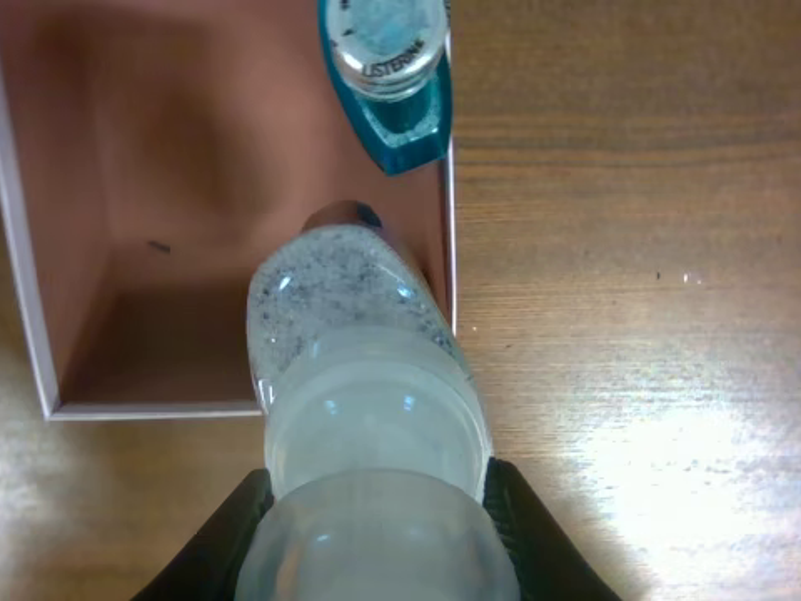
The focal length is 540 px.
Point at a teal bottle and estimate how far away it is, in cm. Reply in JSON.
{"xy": [391, 67], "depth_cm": 13.7}
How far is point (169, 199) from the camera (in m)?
0.321
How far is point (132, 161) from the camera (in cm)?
31.7
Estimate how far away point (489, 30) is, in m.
0.296
